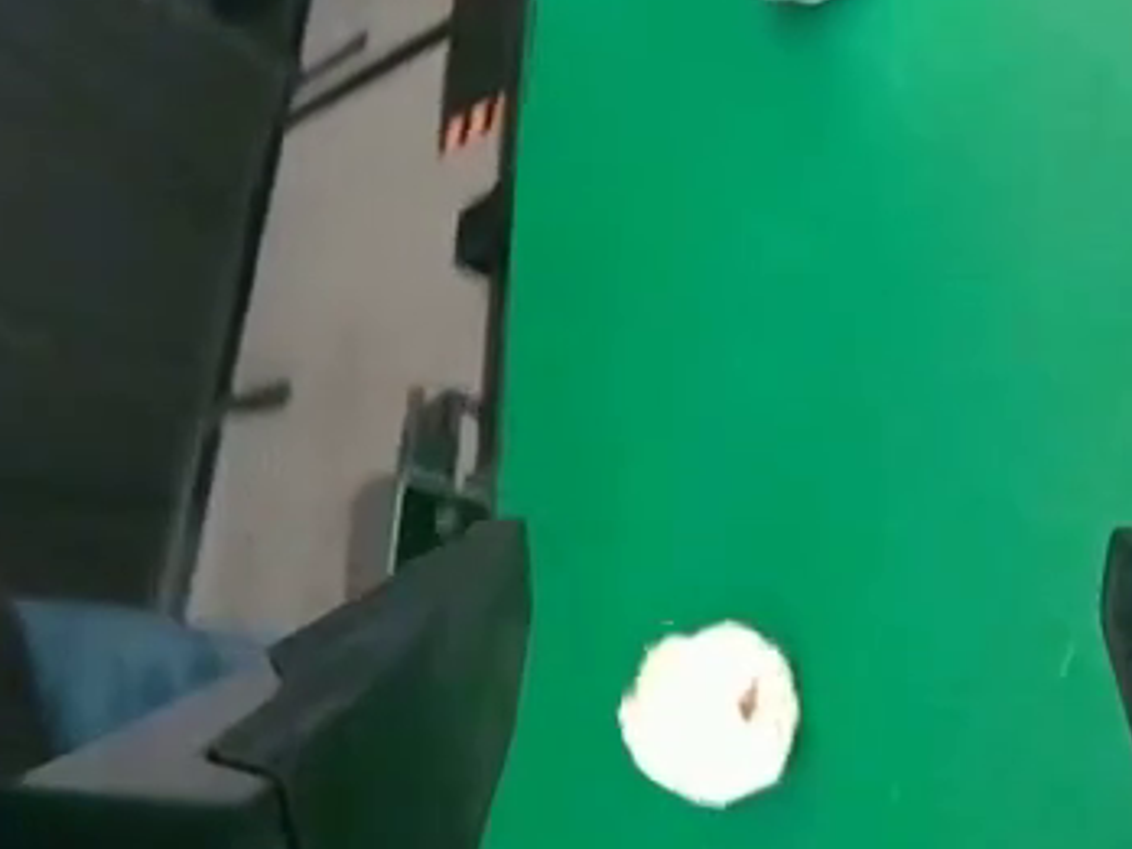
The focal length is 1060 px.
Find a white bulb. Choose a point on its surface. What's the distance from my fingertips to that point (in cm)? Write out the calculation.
Where the fingertips would meet: at (828, 566), depth ≈ 10.9 cm
White bulb: at (707, 717), depth ≈ 27.7 cm
Forward = object depth − fingertip depth = 27.7 − 10.9 = 16.8 cm
Right of the fingertips ≈ -1.5 cm
Down from the fingertips ≈ 6.8 cm
Total distance = √(forward² + right² + down²) = √(16.8² + (-1.5)² + 6.8²) = 18.2 cm
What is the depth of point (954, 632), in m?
0.286
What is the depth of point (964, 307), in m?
0.320
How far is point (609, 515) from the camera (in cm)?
36.7
